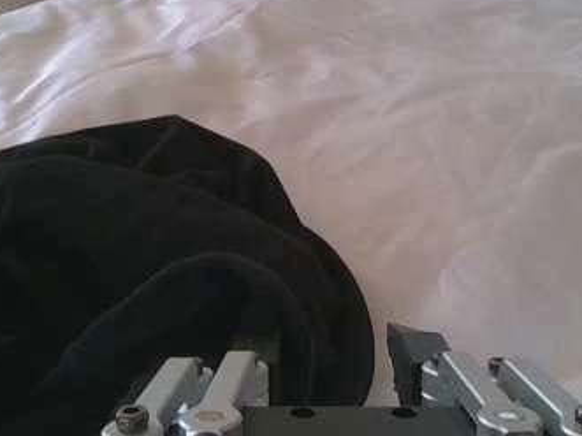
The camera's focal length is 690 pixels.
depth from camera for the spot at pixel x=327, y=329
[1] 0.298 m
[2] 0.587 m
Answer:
[1] 0.298 m
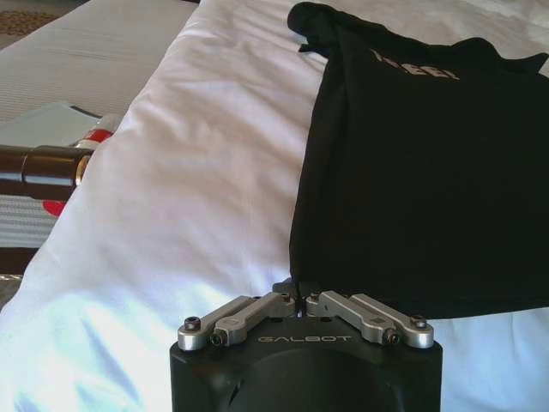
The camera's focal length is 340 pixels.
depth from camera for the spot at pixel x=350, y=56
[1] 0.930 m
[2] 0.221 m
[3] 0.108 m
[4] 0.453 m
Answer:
[4] 0.453 m
